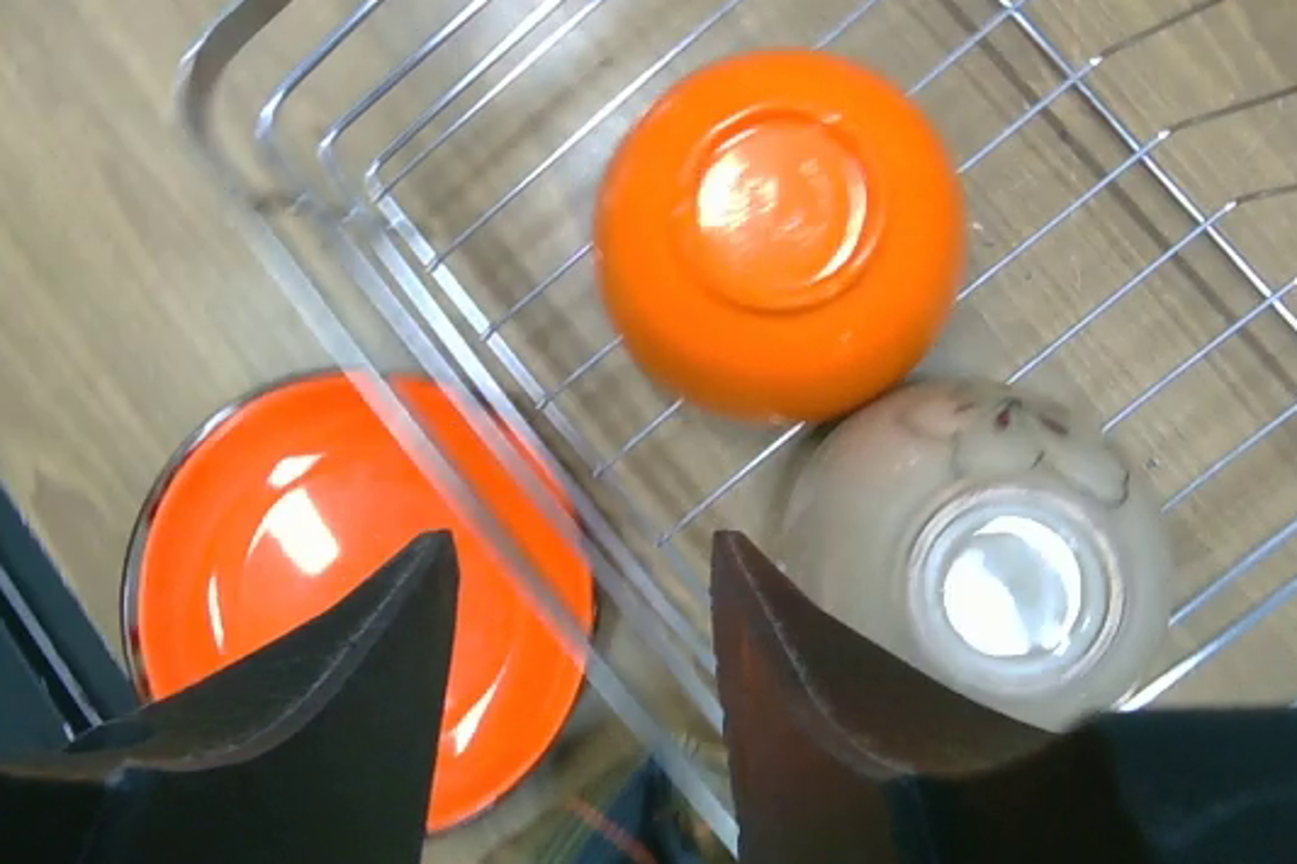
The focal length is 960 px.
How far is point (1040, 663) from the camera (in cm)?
23.4
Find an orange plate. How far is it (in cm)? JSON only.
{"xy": [298, 495], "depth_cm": 32.8}
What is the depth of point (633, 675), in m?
0.34
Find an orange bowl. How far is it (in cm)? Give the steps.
Position in the image: (777, 208)
Edge pixels: (594, 234), (962, 234)
Size in the image = 962 - 594 = 368 px
Physical size: about 10.5 cm
Distance from the camera = focal length * physical size / size in the image = 960 * 10.5 / 368 = 27.4 cm
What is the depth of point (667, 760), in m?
0.24
